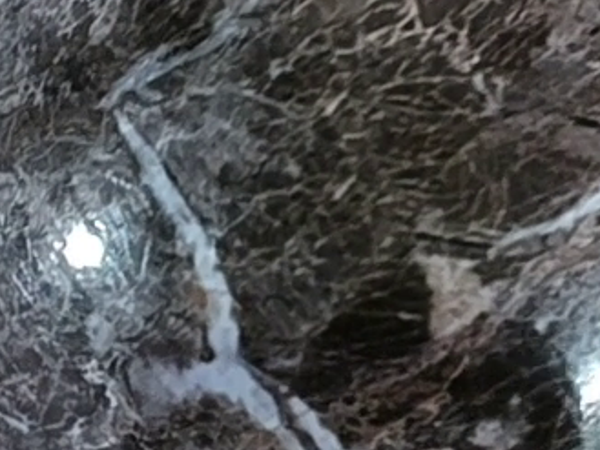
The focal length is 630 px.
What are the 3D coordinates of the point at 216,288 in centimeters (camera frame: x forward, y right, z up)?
(10.1, -1.4, -1.0)

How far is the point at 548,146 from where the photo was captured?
9.5 centimetres

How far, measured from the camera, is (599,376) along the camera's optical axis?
0.336 ft

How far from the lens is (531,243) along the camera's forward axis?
3.87 inches

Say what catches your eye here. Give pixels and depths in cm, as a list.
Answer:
- slick marble table [402,82]: 9.4 cm

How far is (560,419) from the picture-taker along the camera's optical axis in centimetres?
10.4

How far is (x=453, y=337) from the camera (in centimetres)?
10.2

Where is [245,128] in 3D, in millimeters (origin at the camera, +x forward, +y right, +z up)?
(96, -9, 15)

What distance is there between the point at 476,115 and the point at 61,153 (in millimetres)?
68

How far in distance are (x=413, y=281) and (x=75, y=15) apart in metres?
0.07

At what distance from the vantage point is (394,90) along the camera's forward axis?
0.10m

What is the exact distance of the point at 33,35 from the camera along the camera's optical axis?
3.73 inches

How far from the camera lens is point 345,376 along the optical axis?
103mm

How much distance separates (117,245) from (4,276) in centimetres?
2.3

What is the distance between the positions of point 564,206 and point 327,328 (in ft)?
0.14
